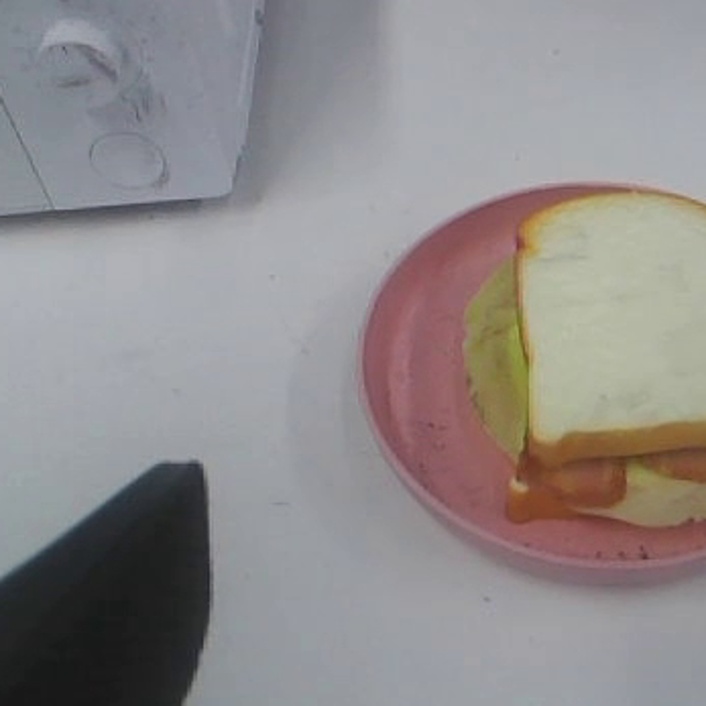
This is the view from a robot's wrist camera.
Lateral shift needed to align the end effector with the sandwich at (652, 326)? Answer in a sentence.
Lining my fingers up with the sandwich at (652, 326) takes a sideways move of 7.0 centimetres right.

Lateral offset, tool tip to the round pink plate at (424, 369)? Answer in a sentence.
The left/right displacement of the round pink plate at (424, 369) relative to the tool tip is 2.6 centimetres left.

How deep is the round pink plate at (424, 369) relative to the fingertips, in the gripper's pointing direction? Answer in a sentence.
In the pointing direction, the distance still to close between the jaws and the round pink plate at (424, 369) is 32.1 centimetres.

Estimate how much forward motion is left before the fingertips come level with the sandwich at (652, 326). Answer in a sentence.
The fingertips would draw level with the sandwich at (652, 326) after a forward move of 28.0 centimetres.

